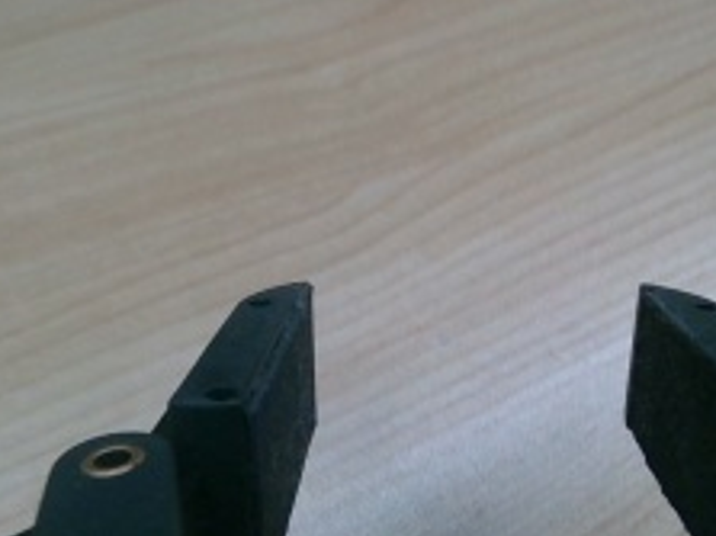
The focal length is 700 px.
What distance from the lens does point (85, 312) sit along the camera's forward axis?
0.174 meters

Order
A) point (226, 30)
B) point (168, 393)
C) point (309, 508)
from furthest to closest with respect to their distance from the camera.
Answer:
1. point (226, 30)
2. point (168, 393)
3. point (309, 508)

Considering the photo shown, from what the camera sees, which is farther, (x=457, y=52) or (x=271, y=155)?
(x=457, y=52)

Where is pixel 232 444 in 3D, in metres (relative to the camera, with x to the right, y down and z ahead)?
(-0.013, 0.018, 0.071)

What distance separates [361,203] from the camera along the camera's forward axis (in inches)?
7.55

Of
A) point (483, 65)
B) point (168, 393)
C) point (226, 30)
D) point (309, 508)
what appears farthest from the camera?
point (226, 30)

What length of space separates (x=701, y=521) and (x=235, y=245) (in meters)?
0.134

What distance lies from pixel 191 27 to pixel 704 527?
0.782ft

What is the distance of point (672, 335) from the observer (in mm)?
86

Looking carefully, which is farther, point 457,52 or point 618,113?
point 457,52

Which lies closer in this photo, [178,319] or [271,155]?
[178,319]

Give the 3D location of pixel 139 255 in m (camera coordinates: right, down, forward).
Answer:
(-0.056, -0.003, 0.186)

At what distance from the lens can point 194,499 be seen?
0.072 m

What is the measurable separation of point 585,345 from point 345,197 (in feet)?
0.252

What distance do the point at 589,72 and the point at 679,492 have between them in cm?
17.1

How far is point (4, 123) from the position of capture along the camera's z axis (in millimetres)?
229

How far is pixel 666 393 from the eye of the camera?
8.8cm

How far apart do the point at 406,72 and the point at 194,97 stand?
6.9 cm

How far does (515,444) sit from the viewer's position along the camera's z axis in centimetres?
14.0

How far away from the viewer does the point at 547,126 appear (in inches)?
8.15

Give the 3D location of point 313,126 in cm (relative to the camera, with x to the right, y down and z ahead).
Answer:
(-1.3, -4.3, 21.6)

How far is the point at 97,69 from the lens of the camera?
9.67 inches

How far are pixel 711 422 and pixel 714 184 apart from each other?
0.130m
